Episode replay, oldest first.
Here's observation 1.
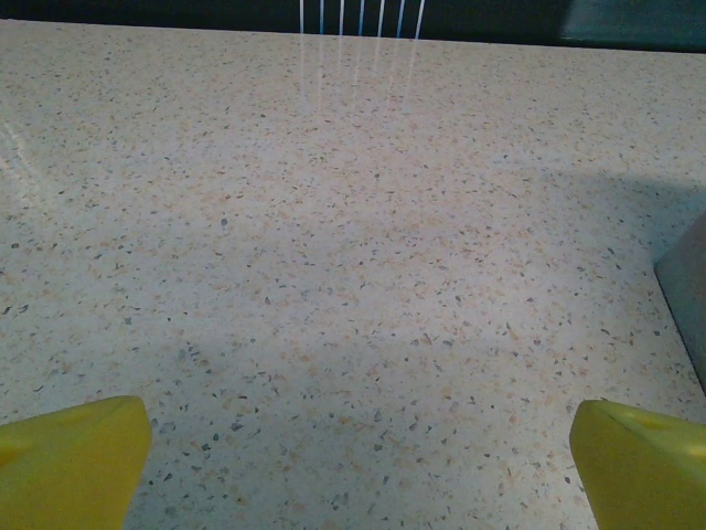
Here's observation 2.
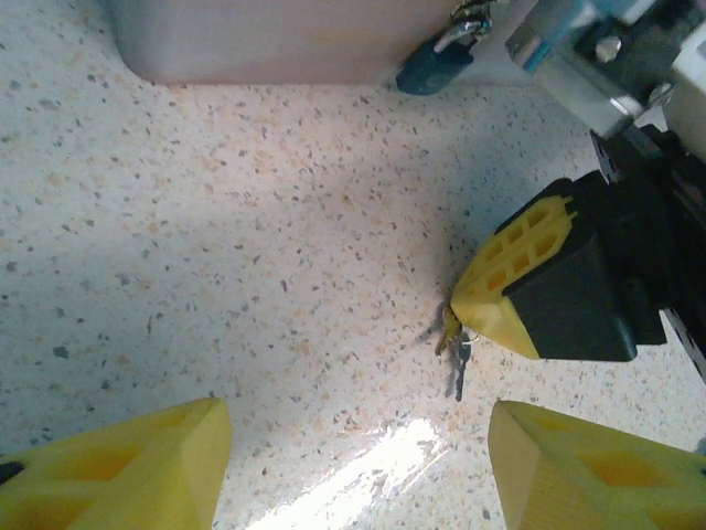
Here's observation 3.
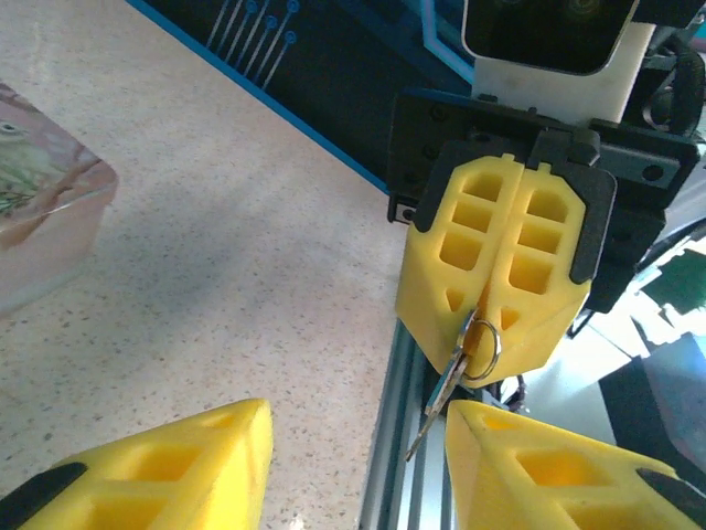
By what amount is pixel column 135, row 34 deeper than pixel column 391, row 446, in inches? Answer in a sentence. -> The distance from the camera to pixel column 135, row 34 exceeds that to pixel column 391, row 446 by 8.7 inches.
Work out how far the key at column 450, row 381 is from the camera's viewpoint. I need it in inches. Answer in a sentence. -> The image puts the key at column 450, row 381 at a depth of 4.3 inches.
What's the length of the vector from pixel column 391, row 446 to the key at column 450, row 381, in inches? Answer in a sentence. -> Measured point to point, pixel column 391, row 446 and the key at column 450, row 381 are 10.7 inches apart.
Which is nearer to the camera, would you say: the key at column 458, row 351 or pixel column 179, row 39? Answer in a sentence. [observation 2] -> In the comparison between the key at column 458, row 351 and pixel column 179, row 39, the closer to the camera is pixel column 179, row 39.
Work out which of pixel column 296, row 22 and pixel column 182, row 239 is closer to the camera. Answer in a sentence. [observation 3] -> Of pixel column 296, row 22 and pixel column 182, row 239, nearest the camera position is pixel column 182, row 239.
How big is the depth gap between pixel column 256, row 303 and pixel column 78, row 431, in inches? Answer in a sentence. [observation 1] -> Behind pixel column 78, row 431, at a greater camera distance, sits pixel column 256, row 303, by 4.8 inches.
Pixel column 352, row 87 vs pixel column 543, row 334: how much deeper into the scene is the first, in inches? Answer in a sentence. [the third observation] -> From the camera, pixel column 352, row 87 is more distant than pixel column 543, row 334 by 22.6 inches.
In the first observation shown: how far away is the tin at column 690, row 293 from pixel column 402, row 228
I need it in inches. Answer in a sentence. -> The estimated distance from the tin at column 690, row 293 to pixel column 402, row 228 is 5.6 inches.
